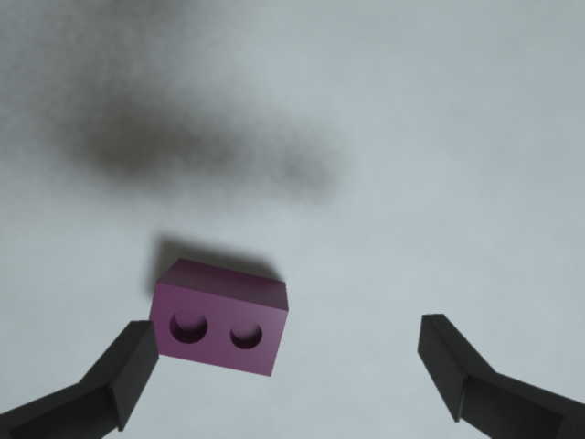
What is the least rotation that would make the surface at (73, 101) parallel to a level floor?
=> 0 deg
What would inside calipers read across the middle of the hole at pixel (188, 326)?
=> 1.8 centimetres
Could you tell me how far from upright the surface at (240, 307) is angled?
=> 90 deg
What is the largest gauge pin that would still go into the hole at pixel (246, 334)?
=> 1.6 centimetres
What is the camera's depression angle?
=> 81 deg
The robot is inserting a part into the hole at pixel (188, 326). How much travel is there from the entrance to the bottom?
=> 1.0 centimetres
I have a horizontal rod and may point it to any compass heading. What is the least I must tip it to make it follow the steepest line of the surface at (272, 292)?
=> 90 deg
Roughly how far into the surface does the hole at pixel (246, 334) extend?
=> 0.8 centimetres
